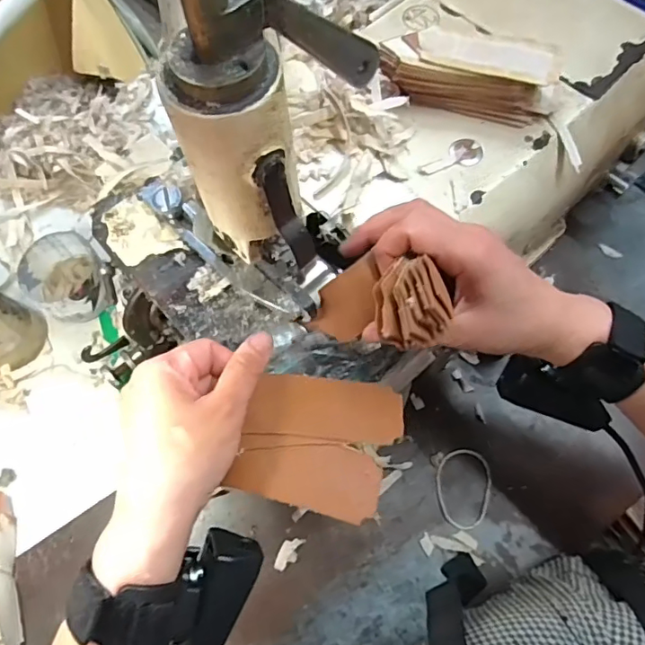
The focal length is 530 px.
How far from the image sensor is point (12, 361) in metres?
0.460

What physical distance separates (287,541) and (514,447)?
201mm

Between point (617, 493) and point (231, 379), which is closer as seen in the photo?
point (231, 379)

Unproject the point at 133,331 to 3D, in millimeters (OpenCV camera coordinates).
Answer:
(-148, 7, 413)

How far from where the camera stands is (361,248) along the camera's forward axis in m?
0.336

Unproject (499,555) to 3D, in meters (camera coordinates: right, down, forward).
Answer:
(0.139, 0.182, 0.412)

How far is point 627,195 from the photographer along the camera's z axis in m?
0.515

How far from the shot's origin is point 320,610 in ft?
1.312

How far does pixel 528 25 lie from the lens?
423 millimetres

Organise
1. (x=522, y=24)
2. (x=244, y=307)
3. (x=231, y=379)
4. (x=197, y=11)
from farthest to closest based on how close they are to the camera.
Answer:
(x=522, y=24), (x=244, y=307), (x=231, y=379), (x=197, y=11)

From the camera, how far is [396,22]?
440 mm

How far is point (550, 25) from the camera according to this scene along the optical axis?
16.70 inches

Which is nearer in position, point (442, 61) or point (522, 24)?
point (442, 61)

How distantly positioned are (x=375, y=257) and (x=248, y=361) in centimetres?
9.8

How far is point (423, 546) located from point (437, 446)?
80mm

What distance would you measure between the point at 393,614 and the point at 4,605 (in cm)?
28.0

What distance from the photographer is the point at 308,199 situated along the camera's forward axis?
37.5cm

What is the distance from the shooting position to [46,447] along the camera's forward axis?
1.494ft

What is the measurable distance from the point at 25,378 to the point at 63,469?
90 mm

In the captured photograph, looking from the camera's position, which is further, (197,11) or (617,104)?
(617,104)

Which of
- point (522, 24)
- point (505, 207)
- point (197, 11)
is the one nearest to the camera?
point (197, 11)

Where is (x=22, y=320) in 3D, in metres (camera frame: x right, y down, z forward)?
(-0.260, -0.002, 0.456)

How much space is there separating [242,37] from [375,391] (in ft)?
0.652
